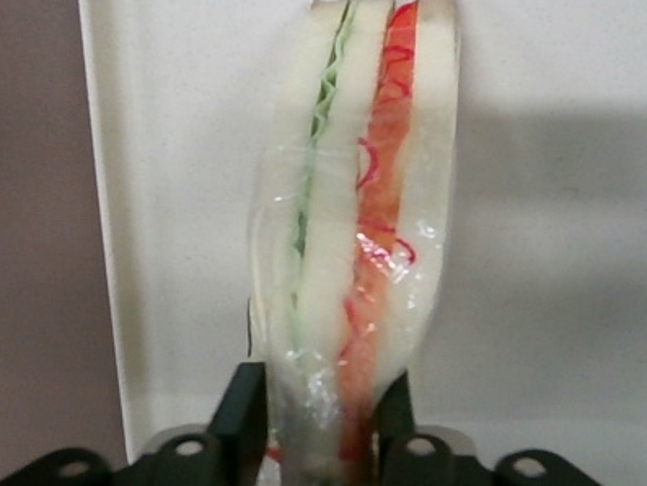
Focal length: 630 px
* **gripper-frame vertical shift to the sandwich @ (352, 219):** up: 0.05 m
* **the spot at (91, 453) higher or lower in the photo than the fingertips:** lower
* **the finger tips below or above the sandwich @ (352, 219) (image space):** below
